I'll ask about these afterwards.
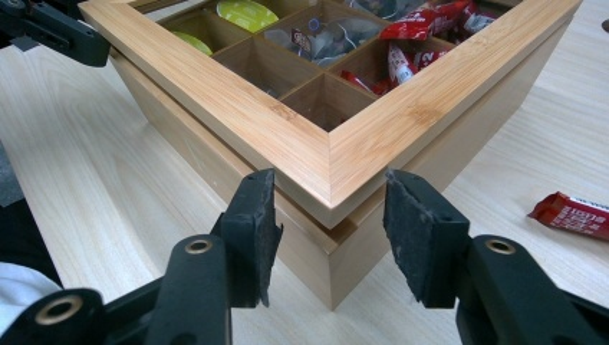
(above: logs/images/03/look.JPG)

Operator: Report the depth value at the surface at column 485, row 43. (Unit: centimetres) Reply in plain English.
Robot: Depth: 15.4 cm.
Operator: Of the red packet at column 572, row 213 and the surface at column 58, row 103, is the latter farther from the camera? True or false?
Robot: true
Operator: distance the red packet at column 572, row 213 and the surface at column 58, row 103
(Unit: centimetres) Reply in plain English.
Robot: Just about 43.2 cm.
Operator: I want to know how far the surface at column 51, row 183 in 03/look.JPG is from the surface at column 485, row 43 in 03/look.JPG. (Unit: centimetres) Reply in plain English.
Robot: They're about 31.4 cm apart.
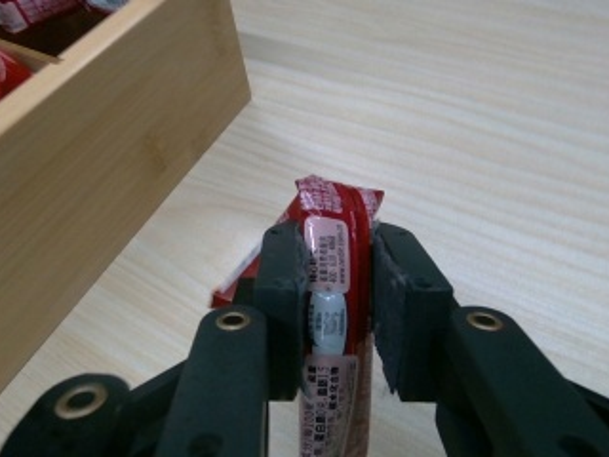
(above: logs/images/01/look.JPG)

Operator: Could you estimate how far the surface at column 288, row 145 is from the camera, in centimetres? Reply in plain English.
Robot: The surface at column 288, row 145 sits about 20.8 cm away.
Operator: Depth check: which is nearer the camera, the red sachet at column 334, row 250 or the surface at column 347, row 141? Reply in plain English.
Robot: the red sachet at column 334, row 250
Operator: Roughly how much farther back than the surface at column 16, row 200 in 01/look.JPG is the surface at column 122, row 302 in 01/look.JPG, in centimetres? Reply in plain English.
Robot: It's 3.8 cm deeper.
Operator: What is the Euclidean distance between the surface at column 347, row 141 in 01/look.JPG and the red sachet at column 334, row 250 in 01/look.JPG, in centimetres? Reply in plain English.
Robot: Around 13.5 cm, point to point.
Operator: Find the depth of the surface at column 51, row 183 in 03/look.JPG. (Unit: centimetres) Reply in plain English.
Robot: The surface at column 51, row 183 in 03/look.JPG sits about 24.6 cm away.
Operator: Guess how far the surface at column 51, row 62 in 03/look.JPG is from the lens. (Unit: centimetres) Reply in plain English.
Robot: Maybe 36.9 cm.
